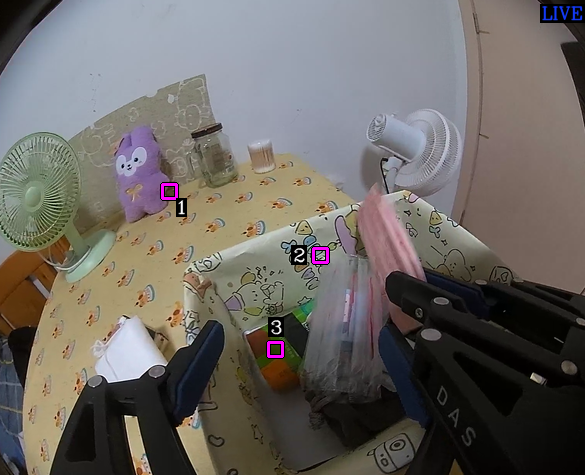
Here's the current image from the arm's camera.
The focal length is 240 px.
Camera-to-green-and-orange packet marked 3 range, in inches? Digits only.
6.4
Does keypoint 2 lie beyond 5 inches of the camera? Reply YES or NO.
YES.
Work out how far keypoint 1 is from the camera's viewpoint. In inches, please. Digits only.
22.5
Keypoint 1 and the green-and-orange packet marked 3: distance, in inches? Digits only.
22.0
